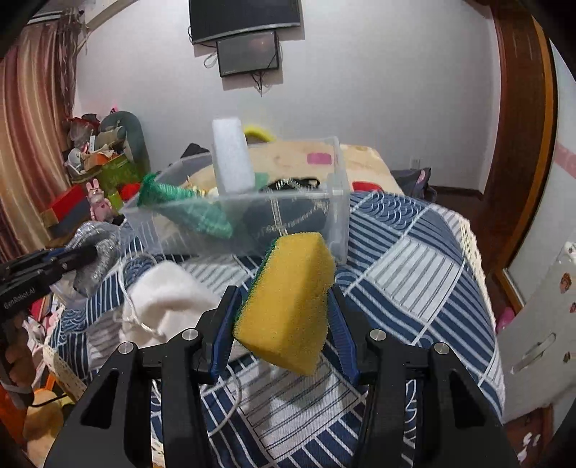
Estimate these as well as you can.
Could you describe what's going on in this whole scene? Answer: Black gripper fingers are at a golden-brown object above a bed with a dark blue and white striped cover. A large see-through container full of mixed items sits on the bed, with white crumpled material beside it. Curtains, a pile of colorful things and a pale wall with dark screens are in the background.
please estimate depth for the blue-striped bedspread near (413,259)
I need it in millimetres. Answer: 183
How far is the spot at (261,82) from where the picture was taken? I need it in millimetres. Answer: 1209
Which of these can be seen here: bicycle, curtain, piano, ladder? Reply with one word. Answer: Curtain
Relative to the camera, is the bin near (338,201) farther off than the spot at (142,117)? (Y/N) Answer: N
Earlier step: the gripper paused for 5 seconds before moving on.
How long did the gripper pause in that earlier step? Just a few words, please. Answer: 5 seconds
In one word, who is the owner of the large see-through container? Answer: Unknown
